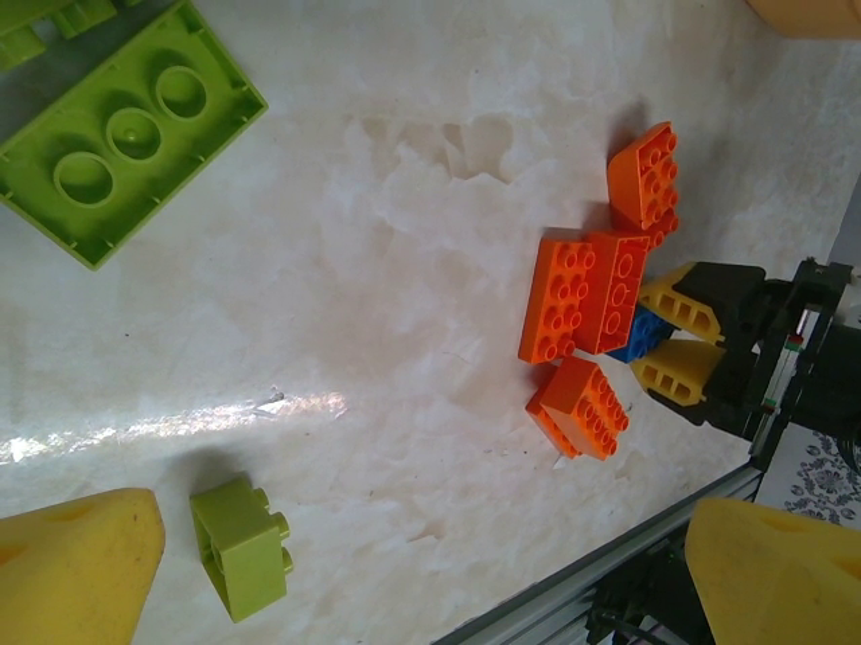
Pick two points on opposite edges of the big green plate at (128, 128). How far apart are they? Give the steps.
Real size ≈ 6.3 cm
Edges: (31, 221), (231, 58)
Size in the image = √((231 - 31)² + (221 - 58)²) = 258 px
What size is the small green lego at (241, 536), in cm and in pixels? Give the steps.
Real size ≈ 4.3 cm
Edges: (217, 487), (274, 601)
Size in the image = √((274 - 217)² + (601 - 487)²) = 127 px
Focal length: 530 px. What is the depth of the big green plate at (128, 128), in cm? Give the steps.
Distance from the camera = focal length · real size / size in the image = 530 · 6.3 / 258 = 12.9 cm
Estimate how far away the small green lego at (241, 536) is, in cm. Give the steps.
Distance from the camera = focal length · real size / size in the image = 530 · 4.3 / 127 = 17.9 cm
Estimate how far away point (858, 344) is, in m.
0.254
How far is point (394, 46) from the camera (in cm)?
17.9
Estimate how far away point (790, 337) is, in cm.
26.0
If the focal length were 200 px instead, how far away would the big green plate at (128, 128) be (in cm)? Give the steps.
Distance from the camera = focal length · real size / size in the image = 200 · 6.3 / 258 = 4.9 cm
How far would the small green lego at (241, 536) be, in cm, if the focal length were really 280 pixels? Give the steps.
Distance from the camera = focal length · real size / size in the image = 280 · 4.3 / 127 = 9.5 cm
